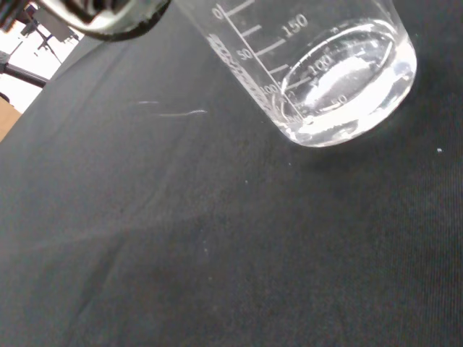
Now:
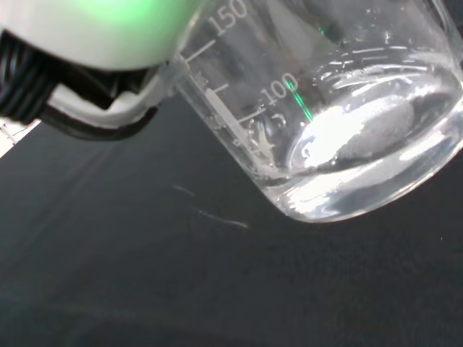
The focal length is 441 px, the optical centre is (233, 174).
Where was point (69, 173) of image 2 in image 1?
[52, 128]
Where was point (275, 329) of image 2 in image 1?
[227, 196]
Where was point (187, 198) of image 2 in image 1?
[150, 108]
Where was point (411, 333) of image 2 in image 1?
[377, 147]
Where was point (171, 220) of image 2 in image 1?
[135, 133]
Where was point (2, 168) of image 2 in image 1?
[2, 146]
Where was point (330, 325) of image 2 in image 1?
[285, 172]
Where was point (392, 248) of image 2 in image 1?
hidden
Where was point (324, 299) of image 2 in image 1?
[279, 149]
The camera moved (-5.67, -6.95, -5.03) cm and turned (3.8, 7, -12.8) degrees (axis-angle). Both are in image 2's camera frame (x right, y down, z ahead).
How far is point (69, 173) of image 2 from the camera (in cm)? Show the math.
Match in image 1: (52, 128)
Lens distortion: small
Corrected for the turn = (52, 128) rotated by (-3.8, -7, 12.8) degrees = (0, 108)
Shift in x = 0 - 69 = -69 px
Pixels from centre = 0 - 233 = -233 px
Depth = (focal length * move right - pixels from centre * move ahead) / shift = (441 * (-5.67) - (-233) * (-5.03)) / (-69) = (-2500.47 - 1171.99) / (-69) = -3672.46 / (-69) = 53.2 cm
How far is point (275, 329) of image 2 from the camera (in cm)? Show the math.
Match in image 1: (227, 196)
Lens distortion: small
Corrected for the turn = (227, 196) rotated by (-3.8, -7, 12.8) degrees = (165, 218)
Shift in y = 218 - 329 = -111 px
Pixels from centre = 218 - 174 = 44 px
Depth = (focal length * move down - pixels from centre * move ahead) / shift = (441 * (-6.95) - 44 * (-5.03)) / (-111) = (-3064.95 - (-221.32)) / (-111) = -2843.63 / (-111) = 25.6 cm
